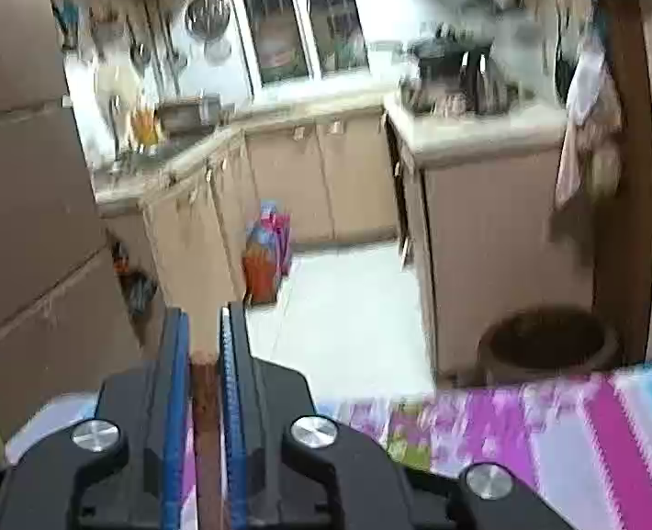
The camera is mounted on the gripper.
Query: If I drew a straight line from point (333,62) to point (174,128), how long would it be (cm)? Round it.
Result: They're about 114 cm apart.
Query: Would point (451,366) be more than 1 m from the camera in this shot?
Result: Yes
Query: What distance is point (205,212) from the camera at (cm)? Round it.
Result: 214 cm, roughly.
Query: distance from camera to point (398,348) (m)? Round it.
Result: Close to 2.11 m.
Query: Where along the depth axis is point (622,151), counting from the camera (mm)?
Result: I'd estimate 1254 mm.
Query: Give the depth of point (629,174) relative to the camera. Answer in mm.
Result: 1266 mm.
